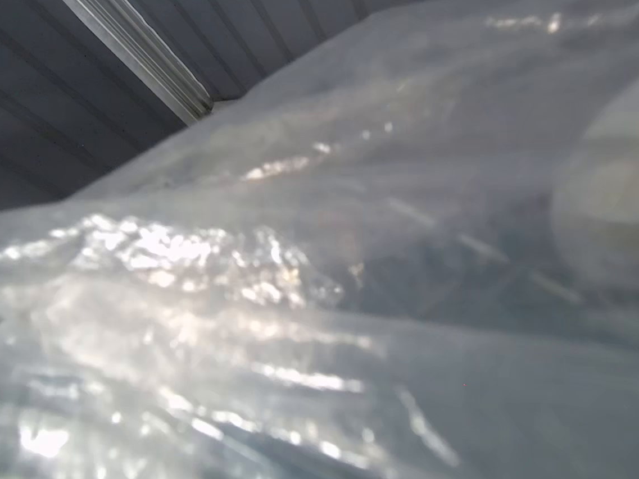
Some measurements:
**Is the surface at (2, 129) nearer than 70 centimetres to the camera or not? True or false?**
True.

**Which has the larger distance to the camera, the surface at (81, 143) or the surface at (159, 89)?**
The surface at (159, 89).

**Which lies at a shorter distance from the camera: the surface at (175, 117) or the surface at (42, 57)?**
The surface at (42, 57).

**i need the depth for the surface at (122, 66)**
47.8 centimetres.

